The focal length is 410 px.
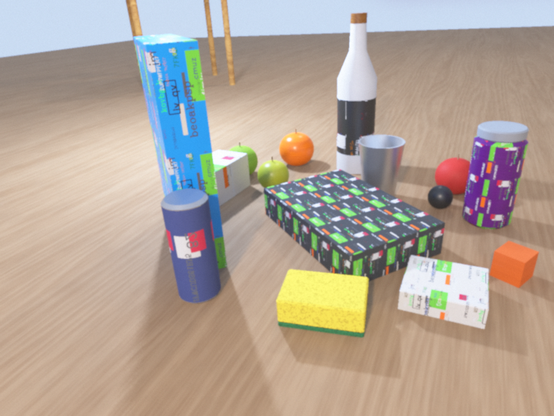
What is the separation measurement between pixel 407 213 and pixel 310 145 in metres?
0.354

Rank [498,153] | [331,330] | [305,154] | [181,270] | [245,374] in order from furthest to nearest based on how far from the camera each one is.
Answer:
[305,154], [498,153], [181,270], [331,330], [245,374]

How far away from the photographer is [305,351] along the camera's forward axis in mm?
422

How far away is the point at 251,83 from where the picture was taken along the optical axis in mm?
1946

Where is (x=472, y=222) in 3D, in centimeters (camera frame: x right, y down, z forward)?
(29.9, 2.3, 62.5)

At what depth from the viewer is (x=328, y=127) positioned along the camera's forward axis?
117.6cm

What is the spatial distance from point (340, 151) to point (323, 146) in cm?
18.1

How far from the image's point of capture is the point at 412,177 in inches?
32.06

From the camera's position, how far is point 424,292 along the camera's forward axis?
1.492 feet

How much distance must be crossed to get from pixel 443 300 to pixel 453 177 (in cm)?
32.4

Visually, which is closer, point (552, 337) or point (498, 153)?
point (552, 337)

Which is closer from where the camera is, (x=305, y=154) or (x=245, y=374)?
(x=245, y=374)

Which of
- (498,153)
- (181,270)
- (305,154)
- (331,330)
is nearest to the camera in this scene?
(331,330)

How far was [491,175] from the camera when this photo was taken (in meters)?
0.581

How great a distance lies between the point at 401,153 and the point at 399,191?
103 mm

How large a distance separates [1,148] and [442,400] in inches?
51.00

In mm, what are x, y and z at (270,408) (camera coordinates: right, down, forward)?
(-6, 178, 365)

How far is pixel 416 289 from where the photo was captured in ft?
1.509

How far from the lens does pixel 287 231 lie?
638mm

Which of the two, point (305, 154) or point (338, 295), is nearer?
point (338, 295)

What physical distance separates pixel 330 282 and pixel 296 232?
0.156m

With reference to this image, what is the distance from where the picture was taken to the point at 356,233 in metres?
0.533

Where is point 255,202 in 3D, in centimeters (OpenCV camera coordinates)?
(-3.9, -1.1, 75.4)
